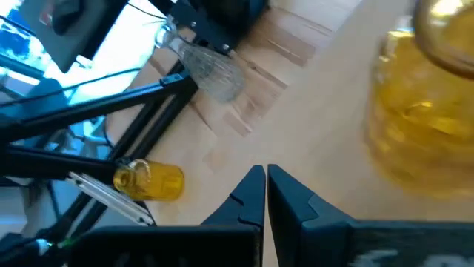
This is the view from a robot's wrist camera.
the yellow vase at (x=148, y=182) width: 5.9 centimetres
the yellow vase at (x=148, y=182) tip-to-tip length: 10.6 centimetres
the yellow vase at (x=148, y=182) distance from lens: 35.4 centimetres
